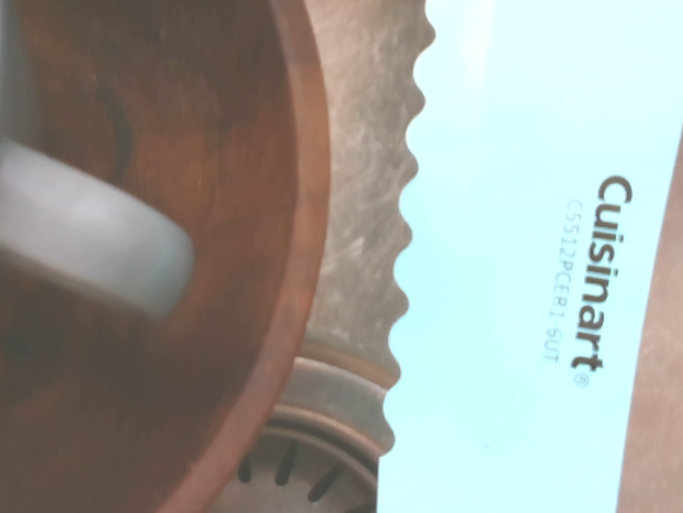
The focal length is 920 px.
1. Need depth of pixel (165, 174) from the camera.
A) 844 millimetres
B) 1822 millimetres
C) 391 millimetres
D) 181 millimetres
D) 181 millimetres
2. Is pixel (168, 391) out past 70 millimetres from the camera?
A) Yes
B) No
A) Yes
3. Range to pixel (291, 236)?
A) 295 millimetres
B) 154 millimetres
B) 154 millimetres
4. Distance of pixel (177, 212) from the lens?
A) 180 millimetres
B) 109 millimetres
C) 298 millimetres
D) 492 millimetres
A) 180 millimetres
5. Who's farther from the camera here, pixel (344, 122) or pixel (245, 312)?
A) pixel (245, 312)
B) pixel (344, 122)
B) pixel (344, 122)
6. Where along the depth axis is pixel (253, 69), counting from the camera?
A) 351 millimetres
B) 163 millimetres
B) 163 millimetres
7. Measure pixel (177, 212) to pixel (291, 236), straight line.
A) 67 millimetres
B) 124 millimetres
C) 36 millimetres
C) 36 millimetres
